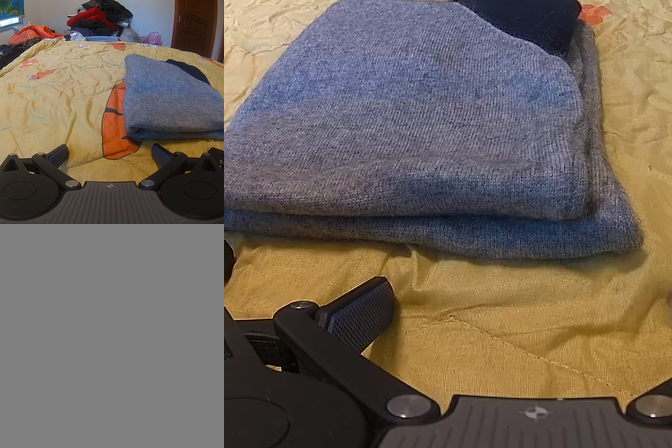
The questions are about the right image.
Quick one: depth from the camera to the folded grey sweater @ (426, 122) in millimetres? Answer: 198 mm
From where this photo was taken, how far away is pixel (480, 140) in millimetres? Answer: 179 mm
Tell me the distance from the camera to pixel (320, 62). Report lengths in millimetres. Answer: 229 mm
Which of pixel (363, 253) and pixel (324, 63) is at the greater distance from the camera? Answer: pixel (324, 63)
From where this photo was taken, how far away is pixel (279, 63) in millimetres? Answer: 235 mm
